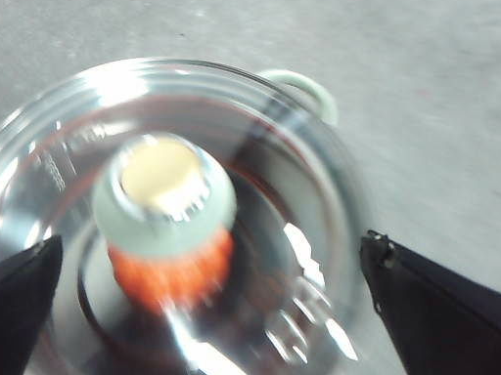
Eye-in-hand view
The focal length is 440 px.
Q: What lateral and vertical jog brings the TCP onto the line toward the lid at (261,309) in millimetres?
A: Right: 35 mm; down: 145 mm.
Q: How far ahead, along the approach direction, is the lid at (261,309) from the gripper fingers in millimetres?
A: About 150 mm.
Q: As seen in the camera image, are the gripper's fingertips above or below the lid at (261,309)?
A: Above.
